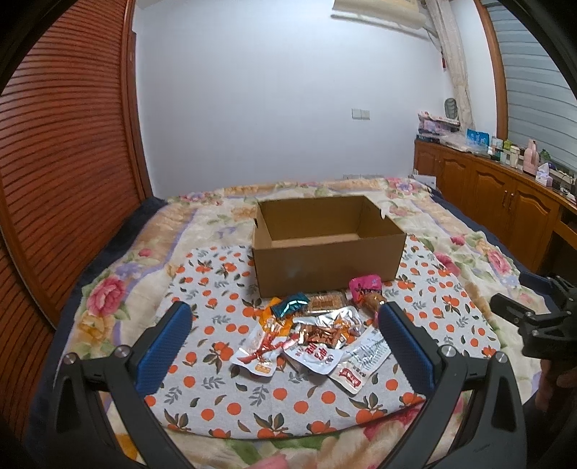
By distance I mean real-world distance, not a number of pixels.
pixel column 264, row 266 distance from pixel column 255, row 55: 1839 millimeters.
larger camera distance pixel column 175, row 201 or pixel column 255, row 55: Pixel column 255, row 55.
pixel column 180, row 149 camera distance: 1686 millimeters.
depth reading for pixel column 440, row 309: 371 millimeters.
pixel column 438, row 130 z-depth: 1444 millimeters.
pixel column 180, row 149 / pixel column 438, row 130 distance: 2308 millimeters.
